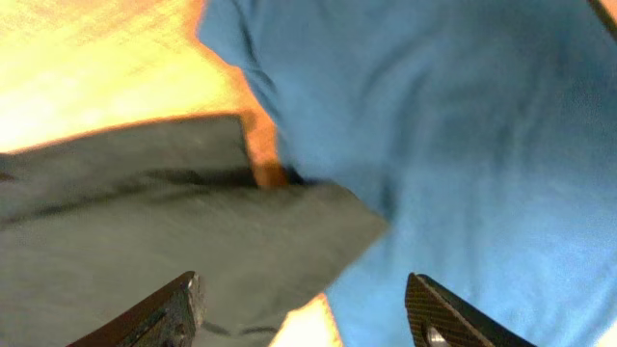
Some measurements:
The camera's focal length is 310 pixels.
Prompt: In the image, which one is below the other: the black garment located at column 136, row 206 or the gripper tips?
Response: the gripper tips

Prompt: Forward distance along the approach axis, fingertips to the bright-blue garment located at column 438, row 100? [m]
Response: 0.247 metres

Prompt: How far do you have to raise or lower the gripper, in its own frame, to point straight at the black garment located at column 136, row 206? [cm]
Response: down: 7.0 centimetres

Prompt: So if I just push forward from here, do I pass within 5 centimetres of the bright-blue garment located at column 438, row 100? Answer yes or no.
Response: no

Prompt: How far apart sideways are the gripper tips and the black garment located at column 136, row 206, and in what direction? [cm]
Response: left: 15.0 centimetres

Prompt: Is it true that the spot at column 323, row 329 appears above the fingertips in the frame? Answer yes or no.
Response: no

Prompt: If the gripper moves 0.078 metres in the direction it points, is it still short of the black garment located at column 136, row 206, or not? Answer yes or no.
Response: yes

